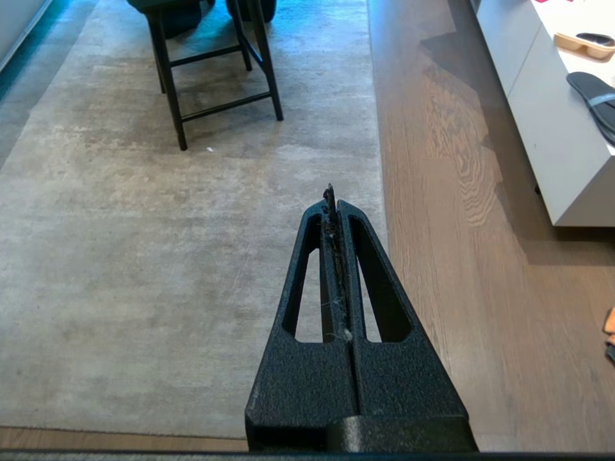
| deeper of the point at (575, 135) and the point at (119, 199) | The point at (119, 199). |
